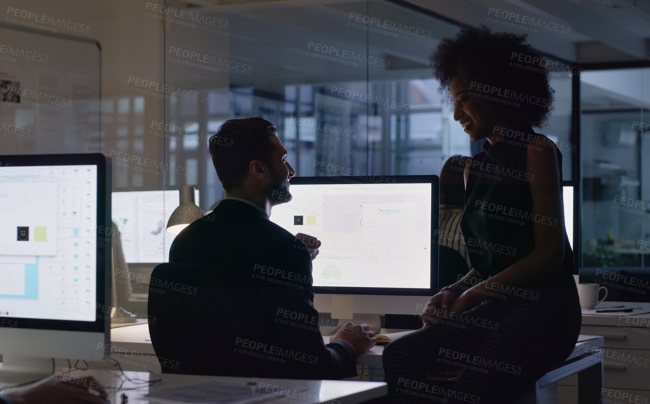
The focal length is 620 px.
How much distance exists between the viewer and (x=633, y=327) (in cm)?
250

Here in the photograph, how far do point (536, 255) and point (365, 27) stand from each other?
136 inches

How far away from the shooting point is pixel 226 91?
4.55 meters

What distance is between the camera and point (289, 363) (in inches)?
57.0

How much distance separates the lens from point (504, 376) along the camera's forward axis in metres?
1.54

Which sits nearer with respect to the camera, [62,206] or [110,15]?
[62,206]

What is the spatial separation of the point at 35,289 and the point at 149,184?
9.45ft

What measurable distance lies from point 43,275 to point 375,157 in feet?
15.4

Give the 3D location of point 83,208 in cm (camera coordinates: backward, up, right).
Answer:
(-124, -1, -49)

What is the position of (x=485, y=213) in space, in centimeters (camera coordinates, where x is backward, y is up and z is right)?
(-171, -3, 44)

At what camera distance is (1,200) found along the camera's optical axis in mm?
1307

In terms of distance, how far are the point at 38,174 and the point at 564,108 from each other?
663cm

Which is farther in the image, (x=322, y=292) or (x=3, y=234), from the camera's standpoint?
(x=322, y=292)

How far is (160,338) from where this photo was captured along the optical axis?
1.43m

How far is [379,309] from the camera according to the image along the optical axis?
2.02 metres

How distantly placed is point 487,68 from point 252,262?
3.17ft

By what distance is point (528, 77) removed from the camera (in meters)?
1.86

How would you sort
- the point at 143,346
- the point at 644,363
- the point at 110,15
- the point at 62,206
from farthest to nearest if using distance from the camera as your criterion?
the point at 110,15, the point at 644,363, the point at 143,346, the point at 62,206

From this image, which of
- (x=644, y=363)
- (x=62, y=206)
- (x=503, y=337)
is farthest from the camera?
(x=644, y=363)

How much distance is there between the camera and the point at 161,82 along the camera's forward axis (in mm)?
4078

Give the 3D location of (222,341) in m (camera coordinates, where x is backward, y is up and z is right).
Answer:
(-1.37, -0.31, -0.23)

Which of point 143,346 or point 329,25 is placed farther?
point 329,25

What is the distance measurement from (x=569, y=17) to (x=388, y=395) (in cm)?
528
